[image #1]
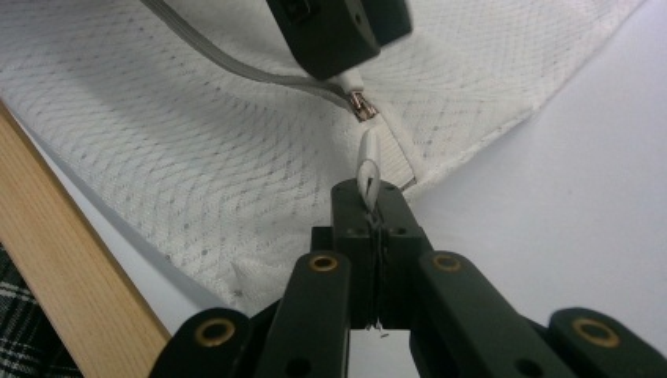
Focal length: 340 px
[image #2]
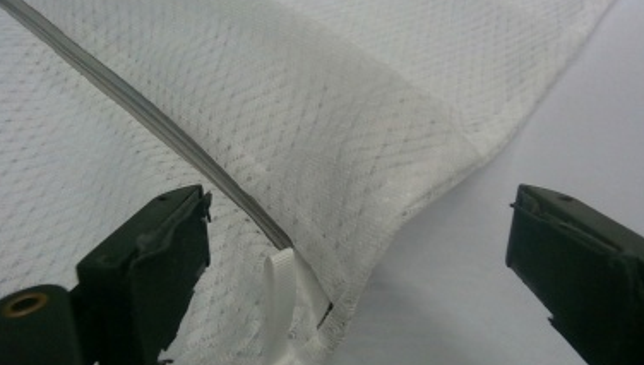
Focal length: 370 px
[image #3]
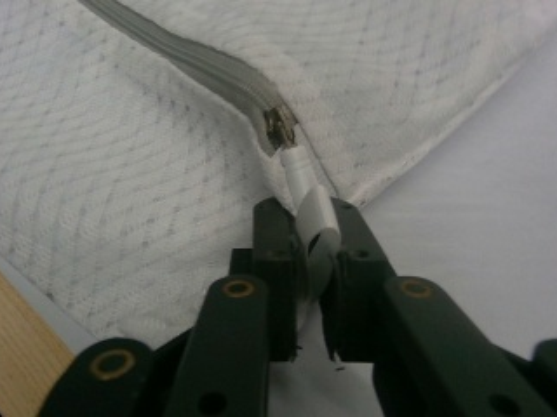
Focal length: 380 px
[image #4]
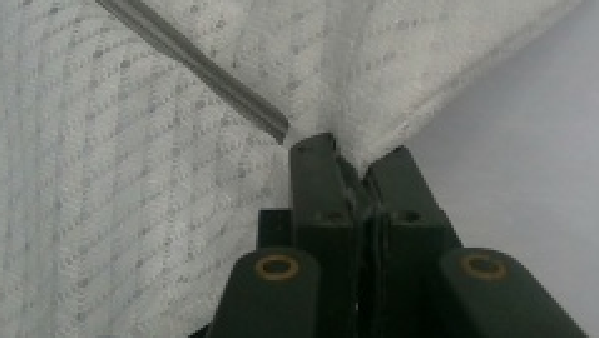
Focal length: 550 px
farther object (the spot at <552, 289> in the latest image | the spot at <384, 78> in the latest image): The spot at <552, 289> in the latest image
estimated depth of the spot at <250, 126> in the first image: 16.4 cm
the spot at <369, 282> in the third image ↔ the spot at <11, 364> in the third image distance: 12.1 cm
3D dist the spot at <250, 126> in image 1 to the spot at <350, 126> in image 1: 4.7 cm
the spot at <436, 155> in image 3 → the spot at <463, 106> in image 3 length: 2.5 cm
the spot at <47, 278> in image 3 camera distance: 12.2 cm
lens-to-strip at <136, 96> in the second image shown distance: 17.5 cm
